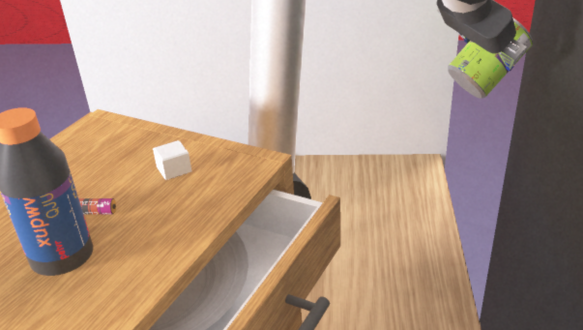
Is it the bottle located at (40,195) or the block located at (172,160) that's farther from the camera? The block is further.
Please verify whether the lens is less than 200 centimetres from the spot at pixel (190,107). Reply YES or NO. YES
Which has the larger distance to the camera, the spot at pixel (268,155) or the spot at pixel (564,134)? the spot at pixel (564,134)
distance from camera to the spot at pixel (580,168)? Depth: 86.8 centimetres.
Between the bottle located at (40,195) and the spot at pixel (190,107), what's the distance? Estimated: 76.2 centimetres.
